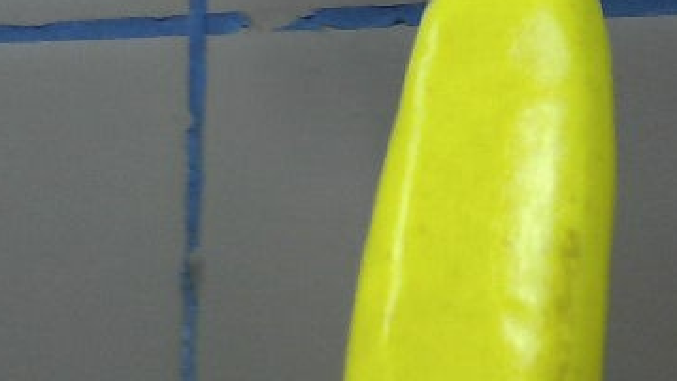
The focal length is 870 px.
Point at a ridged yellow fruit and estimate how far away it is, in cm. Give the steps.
Position in the image: (478, 325)
Endpoints: (362, 264), (606, 286)
Apparent size = sqrt((606 - 362)^2 + (286 - 264)^2) = 245 px
Physical size ≈ 3.7 cm
Distance from the camera = focal length * physical size / apparent size = 870 * 3.7 / 245 = 13.1 cm
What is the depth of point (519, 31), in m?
0.136
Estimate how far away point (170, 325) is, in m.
0.405
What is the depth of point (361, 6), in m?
0.376
